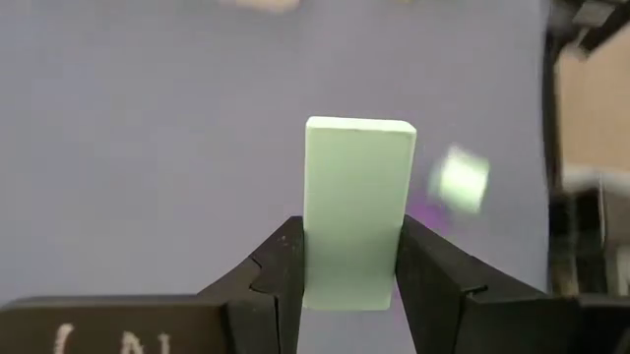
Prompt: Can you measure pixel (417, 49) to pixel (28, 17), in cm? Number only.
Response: 33.4

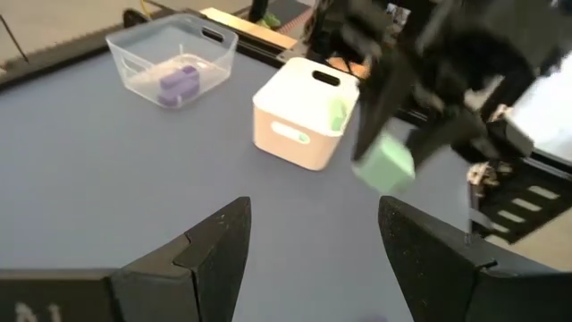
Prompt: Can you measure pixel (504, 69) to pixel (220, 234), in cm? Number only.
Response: 22.5

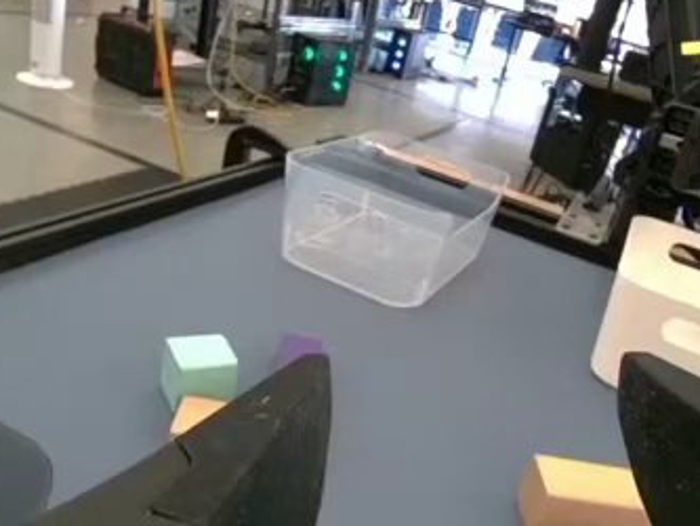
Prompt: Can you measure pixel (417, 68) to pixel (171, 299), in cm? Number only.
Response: 408.7

